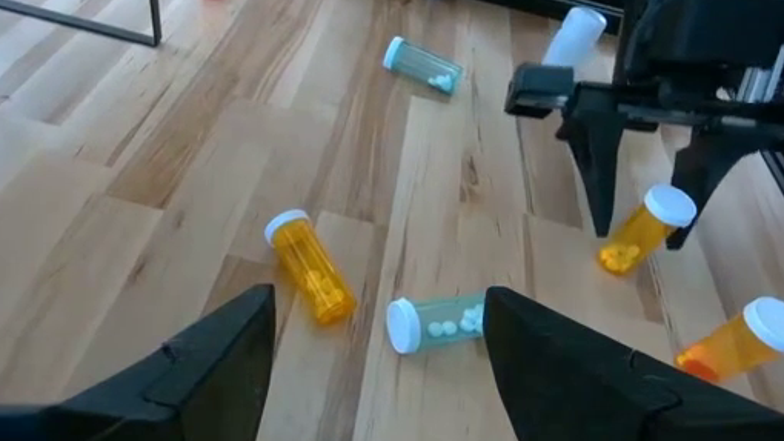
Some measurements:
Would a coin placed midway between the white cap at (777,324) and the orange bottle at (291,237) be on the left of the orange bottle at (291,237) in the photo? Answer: No.
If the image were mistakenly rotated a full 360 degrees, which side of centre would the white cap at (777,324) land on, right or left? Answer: Right.
